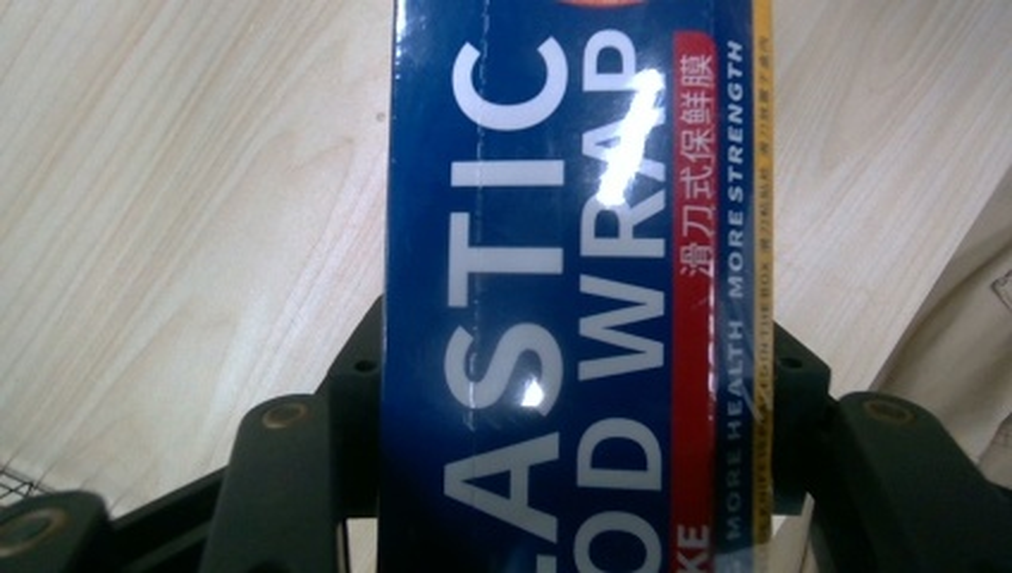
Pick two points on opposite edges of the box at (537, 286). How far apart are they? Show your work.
Physical size ≈ 5.1 cm
Endpoints: (385, 286), (772, 286)
Apparent size = 772 − 385 = 387 px
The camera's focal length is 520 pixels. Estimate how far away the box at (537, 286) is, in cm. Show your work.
Depth = focal length × physical size / apparent size = 520 × 5.1 / 387 = 6.9 cm
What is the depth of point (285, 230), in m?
0.194
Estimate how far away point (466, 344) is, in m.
0.068
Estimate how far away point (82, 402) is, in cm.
19.1
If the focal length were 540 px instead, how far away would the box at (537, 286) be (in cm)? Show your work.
Depth = focal length × physical size / apparent size = 540 × 5.1 / 387 = 7.1 cm
